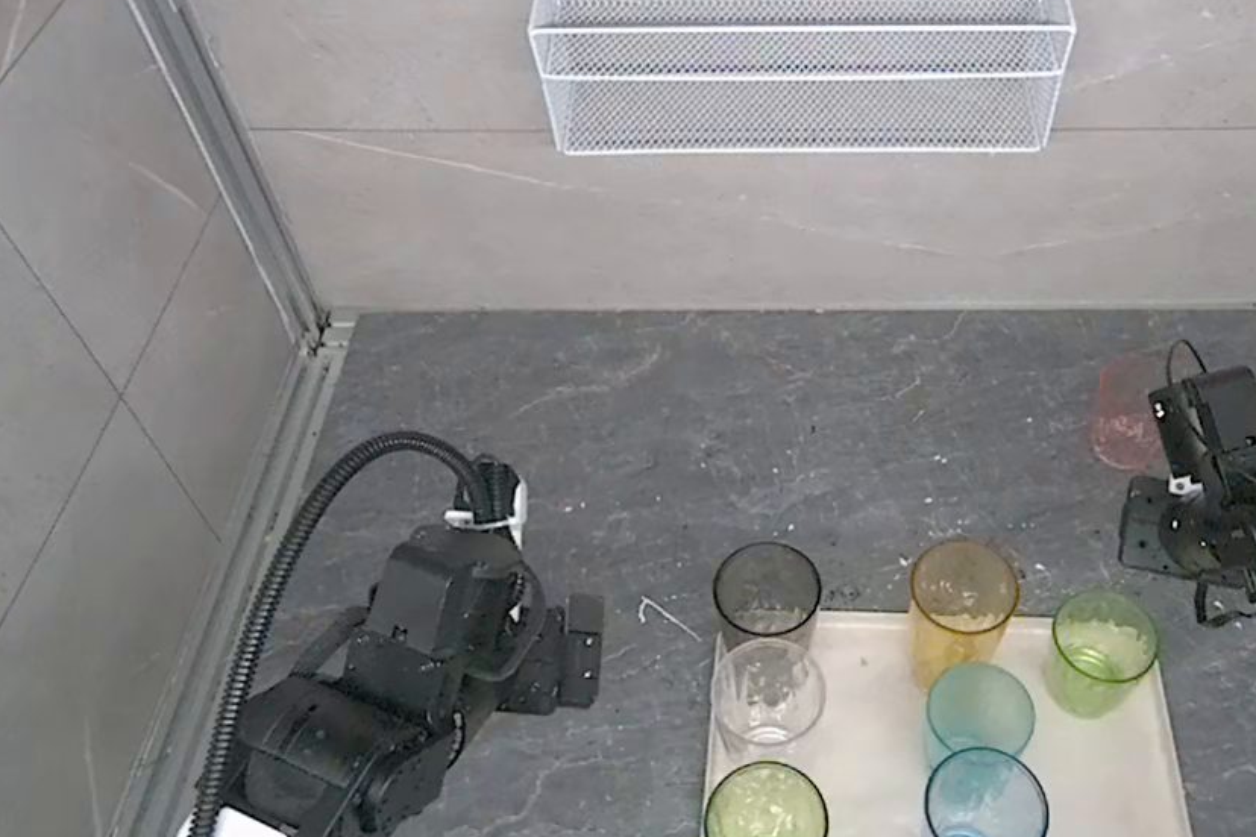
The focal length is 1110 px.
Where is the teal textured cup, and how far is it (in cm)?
(973, 705), 87.8 cm
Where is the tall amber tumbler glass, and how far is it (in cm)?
(965, 589), 85.6 cm
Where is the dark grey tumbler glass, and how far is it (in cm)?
(759, 592), 85.8 cm
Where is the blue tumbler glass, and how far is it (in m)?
(979, 827), 0.857 m
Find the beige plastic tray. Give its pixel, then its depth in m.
(948, 813), 0.744 m
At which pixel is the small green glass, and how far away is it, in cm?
(1103, 640), 95.3 cm
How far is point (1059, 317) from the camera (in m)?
1.241
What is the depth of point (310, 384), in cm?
120.9
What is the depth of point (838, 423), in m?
1.140
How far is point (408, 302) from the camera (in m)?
1.264
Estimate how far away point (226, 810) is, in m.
0.466
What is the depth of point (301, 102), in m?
1.064
